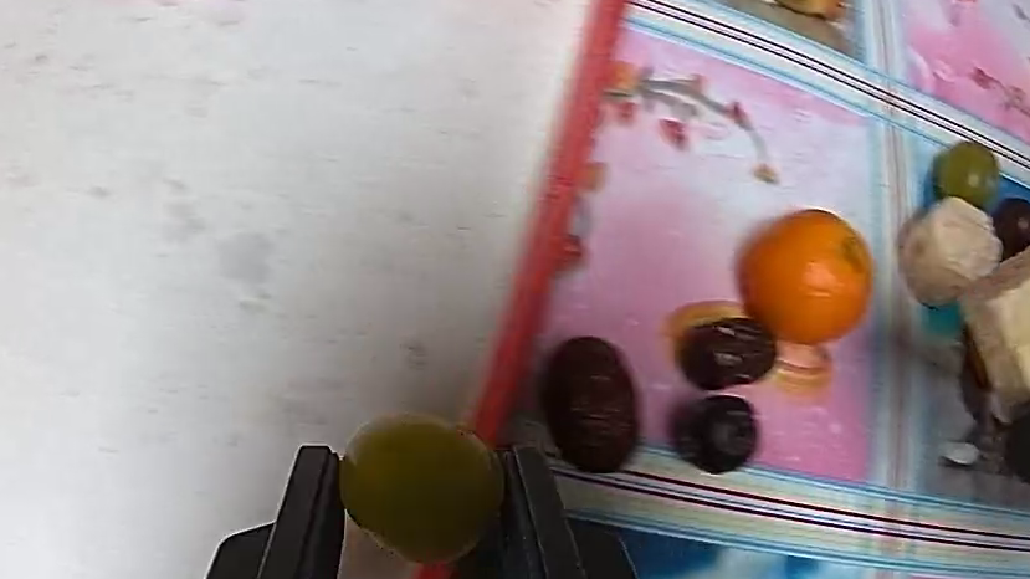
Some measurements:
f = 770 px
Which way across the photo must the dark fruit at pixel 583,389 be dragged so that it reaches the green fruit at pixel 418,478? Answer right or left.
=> left
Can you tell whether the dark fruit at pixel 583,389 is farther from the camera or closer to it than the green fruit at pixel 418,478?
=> farther
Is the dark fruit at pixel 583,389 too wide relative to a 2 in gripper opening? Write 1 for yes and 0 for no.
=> 0
